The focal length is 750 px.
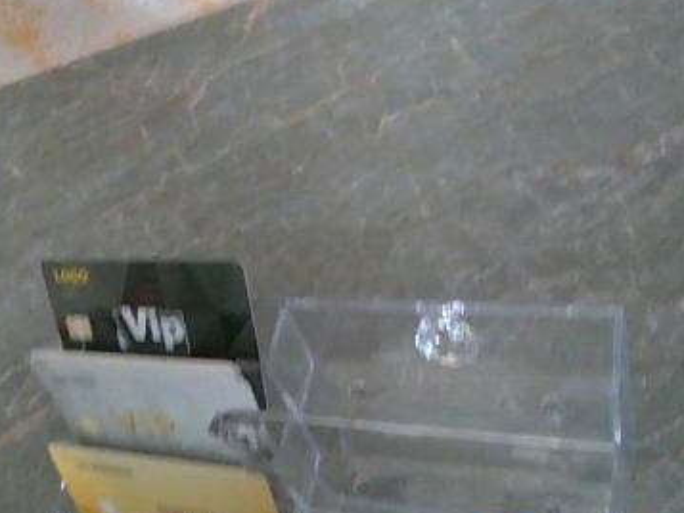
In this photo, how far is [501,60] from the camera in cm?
40.2

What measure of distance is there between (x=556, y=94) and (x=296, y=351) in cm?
20.3

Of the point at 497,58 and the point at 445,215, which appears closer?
the point at 445,215

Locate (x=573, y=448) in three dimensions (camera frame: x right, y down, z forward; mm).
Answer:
(86, 71, 276)

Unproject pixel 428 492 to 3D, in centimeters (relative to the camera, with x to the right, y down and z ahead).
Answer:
(3.3, 9.1, 28.6)

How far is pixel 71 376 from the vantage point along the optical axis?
257 mm

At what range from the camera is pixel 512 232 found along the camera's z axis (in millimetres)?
339

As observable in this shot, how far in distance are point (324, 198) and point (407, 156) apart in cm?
4.7

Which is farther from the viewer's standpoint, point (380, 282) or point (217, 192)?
point (217, 192)

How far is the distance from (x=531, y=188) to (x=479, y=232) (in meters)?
0.032

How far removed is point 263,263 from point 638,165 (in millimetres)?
183

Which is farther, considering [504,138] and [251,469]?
[504,138]

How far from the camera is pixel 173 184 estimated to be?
0.437m

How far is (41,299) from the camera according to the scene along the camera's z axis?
1.386 ft

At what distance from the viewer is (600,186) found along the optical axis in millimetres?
336

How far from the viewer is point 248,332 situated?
24.3 cm

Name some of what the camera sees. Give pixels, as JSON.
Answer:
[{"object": "clear stand", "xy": [445, 473]}]

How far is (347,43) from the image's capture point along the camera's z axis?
454 mm
